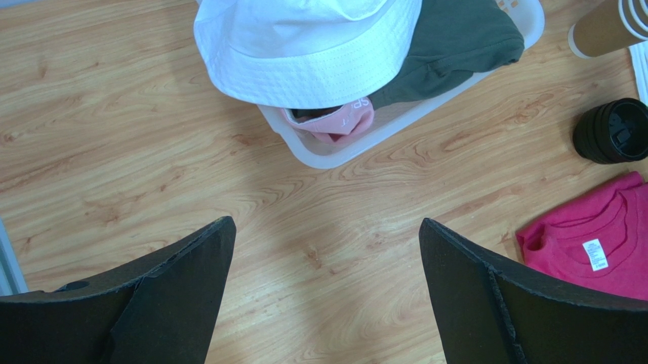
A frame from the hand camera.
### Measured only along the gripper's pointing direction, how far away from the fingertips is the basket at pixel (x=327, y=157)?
It's 158 millimeters.

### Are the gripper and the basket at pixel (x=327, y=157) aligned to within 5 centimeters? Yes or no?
no

